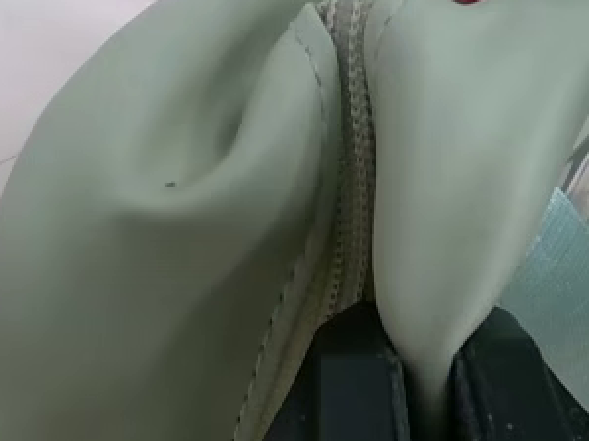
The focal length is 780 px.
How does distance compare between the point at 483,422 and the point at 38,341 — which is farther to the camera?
the point at 38,341

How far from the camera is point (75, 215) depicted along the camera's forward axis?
0.301 feet

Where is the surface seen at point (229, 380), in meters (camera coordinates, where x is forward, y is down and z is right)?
(0.098, 0.020, -0.008)

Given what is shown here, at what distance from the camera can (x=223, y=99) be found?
0.344ft

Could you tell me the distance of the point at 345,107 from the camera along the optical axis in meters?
0.097

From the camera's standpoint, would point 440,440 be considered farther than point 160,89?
No

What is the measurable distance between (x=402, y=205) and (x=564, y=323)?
3.4 centimetres

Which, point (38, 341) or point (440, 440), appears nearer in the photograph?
point (440, 440)

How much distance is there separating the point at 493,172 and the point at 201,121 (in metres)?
0.039

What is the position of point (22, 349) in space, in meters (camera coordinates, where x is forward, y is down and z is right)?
(0.094, 0.016, -0.032)

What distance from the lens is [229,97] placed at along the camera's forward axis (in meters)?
0.105

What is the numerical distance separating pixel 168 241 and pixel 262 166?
0.014 m

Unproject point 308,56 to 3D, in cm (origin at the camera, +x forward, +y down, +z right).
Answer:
(10.1, -2.1, 0.2)

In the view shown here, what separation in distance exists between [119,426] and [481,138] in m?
0.057

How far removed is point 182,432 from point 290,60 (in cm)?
4.9

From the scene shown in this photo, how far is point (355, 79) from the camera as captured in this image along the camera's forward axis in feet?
0.321

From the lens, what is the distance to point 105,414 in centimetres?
9.7

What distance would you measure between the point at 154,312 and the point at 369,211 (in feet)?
0.093

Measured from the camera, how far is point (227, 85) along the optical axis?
0.347 feet

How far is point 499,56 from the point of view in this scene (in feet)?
0.319

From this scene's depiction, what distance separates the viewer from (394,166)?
0.086 metres
